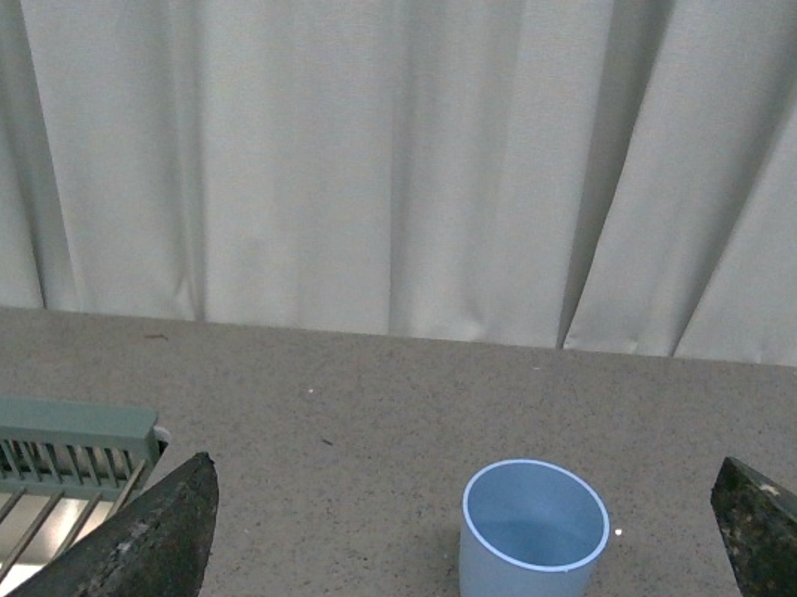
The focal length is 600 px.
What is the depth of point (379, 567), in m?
0.411
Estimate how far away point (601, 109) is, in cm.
53.3
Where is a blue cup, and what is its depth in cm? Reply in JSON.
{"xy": [534, 536], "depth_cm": 37.8}
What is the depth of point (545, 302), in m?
0.630
